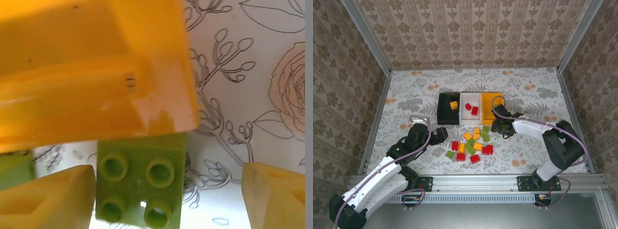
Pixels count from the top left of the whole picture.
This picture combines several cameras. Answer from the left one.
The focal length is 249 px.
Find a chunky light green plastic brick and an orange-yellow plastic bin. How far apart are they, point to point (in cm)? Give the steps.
Chunky light green plastic brick: pixel (142, 183), depth ≈ 8.8 cm
Orange-yellow plastic bin: pixel (69, 56), depth ≈ 10.1 cm
Offset across the image ≈ 5.6 cm
Depth offset = 10.1 − 8.8 = 1.3 cm
Total distance = √(offset across the image² + depth offset²) = √(5.6² + 1.3²) = 5.7 cm
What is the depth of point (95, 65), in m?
0.057
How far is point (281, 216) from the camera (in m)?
0.065
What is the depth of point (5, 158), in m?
0.106
